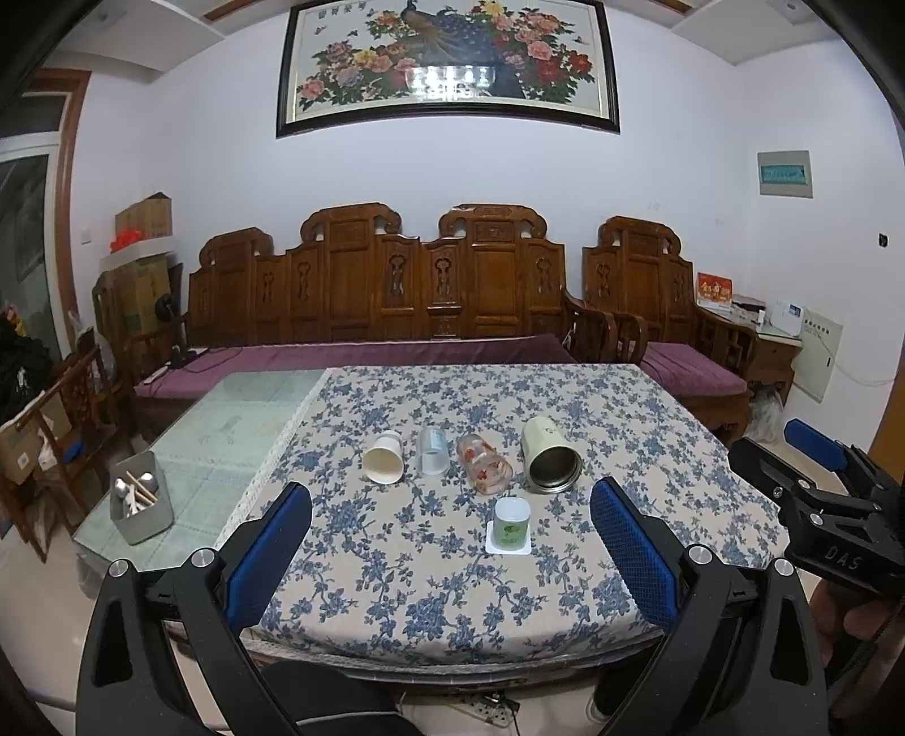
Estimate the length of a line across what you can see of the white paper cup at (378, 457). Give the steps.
Real size ≈ 6.7 cm
Endpoints: (362, 457), (402, 457)
Size in the image = 402 − 362 = 40 px
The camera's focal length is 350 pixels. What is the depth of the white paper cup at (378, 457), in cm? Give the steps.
Depth = focal length × real size / size in the image = 350 × 6.7 / 40 = 58.6 cm
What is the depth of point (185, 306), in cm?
167.1
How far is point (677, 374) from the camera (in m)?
1.169
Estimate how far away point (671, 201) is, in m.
1.462
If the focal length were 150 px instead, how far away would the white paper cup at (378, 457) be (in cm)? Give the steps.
Depth = focal length × real size / size in the image = 150 × 6.7 / 40 = 25.1 cm
